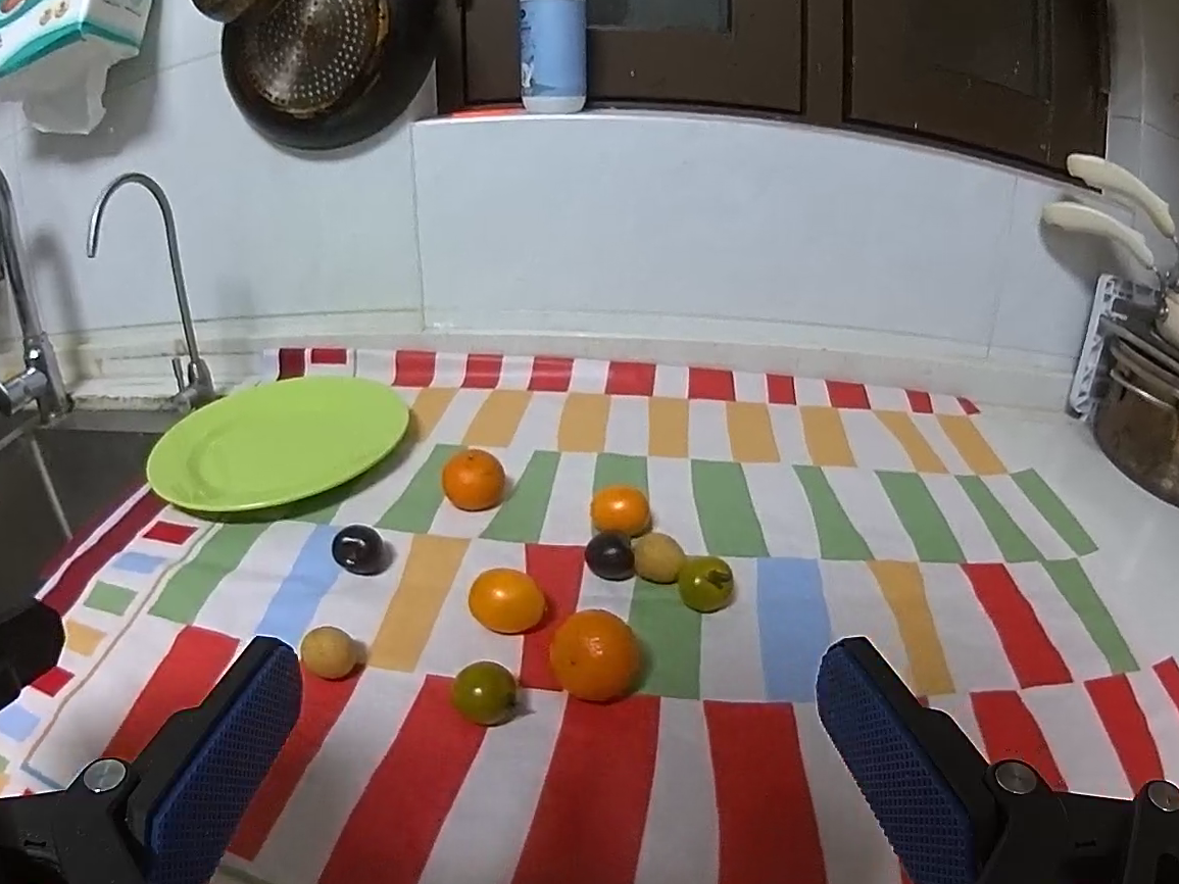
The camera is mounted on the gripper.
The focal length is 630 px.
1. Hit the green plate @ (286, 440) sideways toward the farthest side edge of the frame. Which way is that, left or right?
right
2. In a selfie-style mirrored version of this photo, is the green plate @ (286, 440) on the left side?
no
